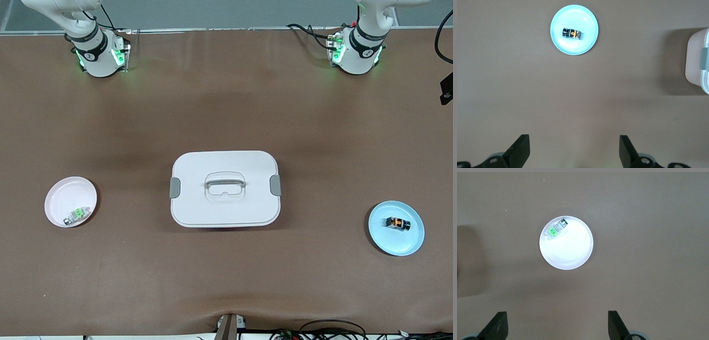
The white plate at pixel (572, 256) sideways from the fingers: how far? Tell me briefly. Maybe 0.027m to the right.
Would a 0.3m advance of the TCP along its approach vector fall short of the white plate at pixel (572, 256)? Yes
